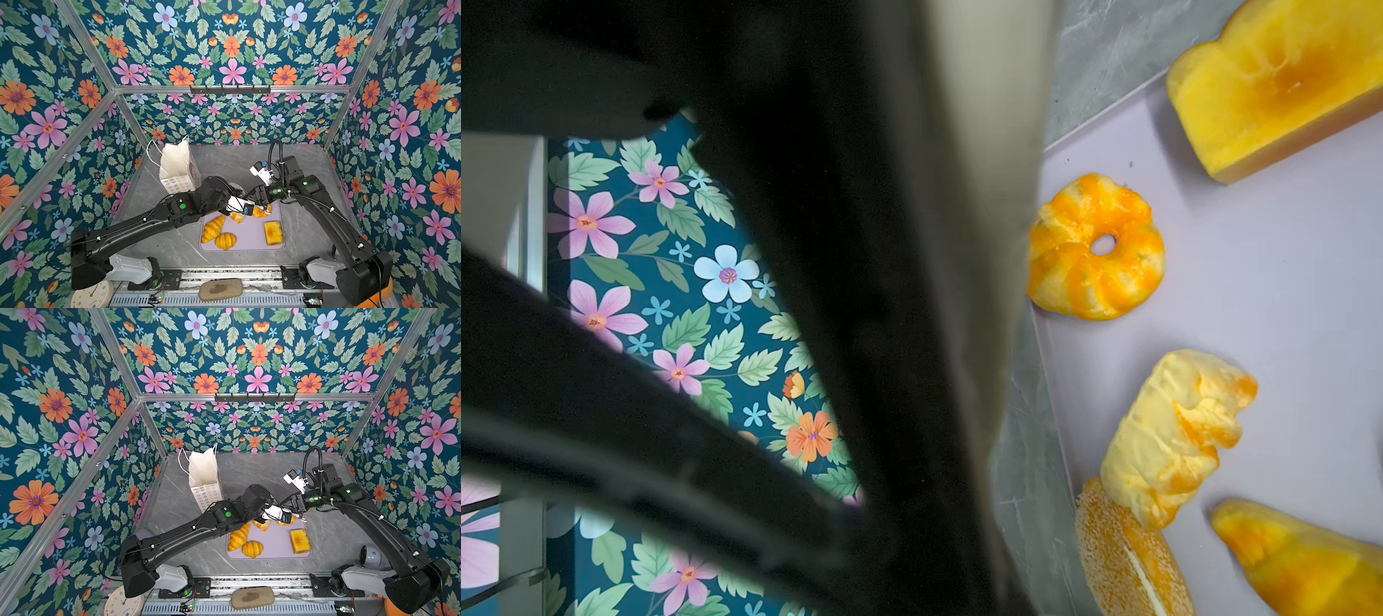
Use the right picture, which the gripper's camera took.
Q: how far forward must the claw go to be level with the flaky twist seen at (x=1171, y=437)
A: 9.8cm in the pointing direction.
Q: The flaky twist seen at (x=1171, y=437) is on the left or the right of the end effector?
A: Pretty sure it's right.
